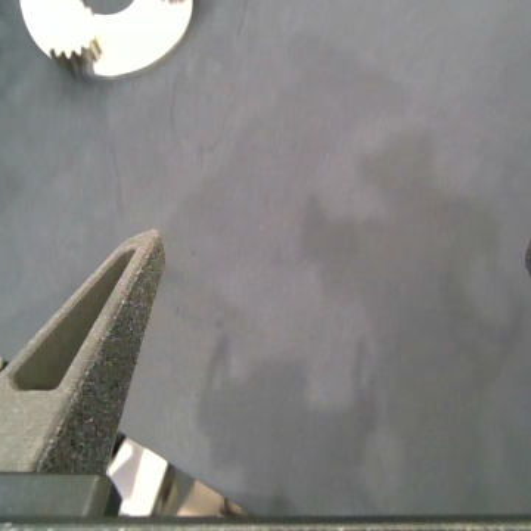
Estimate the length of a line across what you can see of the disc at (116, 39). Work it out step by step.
Physical size ≈ 11.7 cm
Endpoints: (33, 39), (180, 39)
Size in the image = 180 - 33 = 147 px
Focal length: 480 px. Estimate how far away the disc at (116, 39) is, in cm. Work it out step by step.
Distance from the camera = focal length · physical size / size in the image = 480 · 11.7 / 147 = 38.2 cm
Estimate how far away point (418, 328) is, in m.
0.37
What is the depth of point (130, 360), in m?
0.10
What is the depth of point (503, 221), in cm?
38.6
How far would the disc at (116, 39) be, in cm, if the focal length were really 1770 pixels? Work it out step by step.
Distance from the camera = focal length · physical size / size in the image = 1770 · 11.7 / 147 = 140.9 cm
